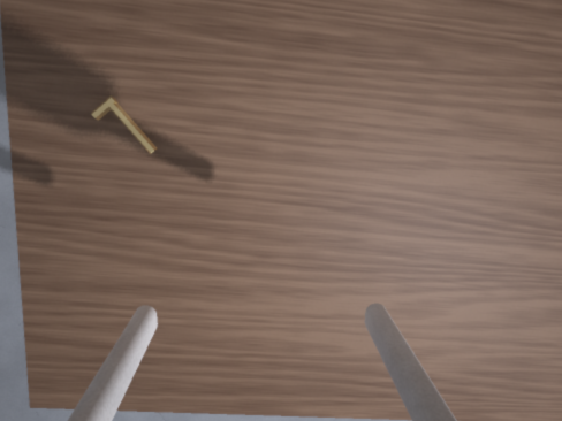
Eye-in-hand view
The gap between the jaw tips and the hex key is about 127 millimeters.
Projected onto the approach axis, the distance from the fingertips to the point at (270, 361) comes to 89 millimeters.
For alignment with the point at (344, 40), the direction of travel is right.
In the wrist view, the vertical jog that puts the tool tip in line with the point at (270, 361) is 89 millimeters down.
